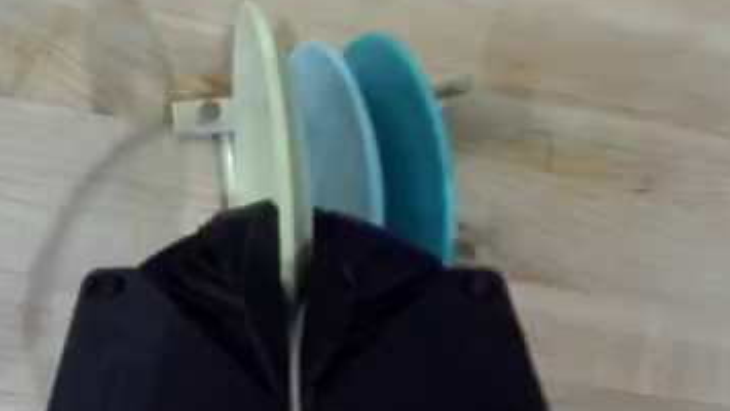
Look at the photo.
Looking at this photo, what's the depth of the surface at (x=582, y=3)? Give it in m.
It's 0.388 metres away.
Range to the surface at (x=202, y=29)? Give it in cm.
Approximately 34.0 centimetres.
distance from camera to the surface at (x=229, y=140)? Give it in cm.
Looks like 33.5 centimetres.
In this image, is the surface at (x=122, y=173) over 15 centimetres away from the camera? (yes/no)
Yes
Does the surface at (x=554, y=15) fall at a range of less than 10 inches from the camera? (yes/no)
No
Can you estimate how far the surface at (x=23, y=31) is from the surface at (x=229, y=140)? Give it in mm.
~104 millimetres
